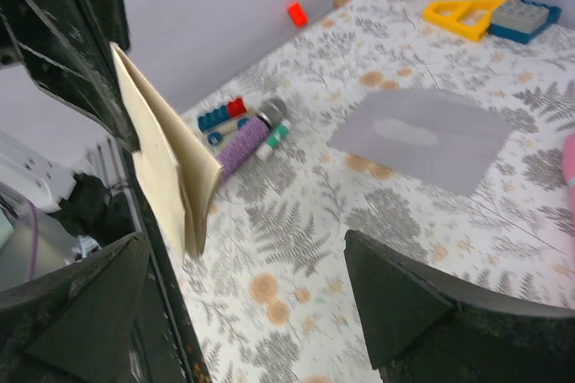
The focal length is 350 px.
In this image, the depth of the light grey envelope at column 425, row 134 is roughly five hundred eight millimetres.
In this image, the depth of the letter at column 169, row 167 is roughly one hundred thirty-two millimetres.
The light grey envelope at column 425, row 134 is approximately two hundred sixteen millimetres in width.
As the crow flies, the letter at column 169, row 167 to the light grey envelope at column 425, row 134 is four hundred eighty-two millimetres.
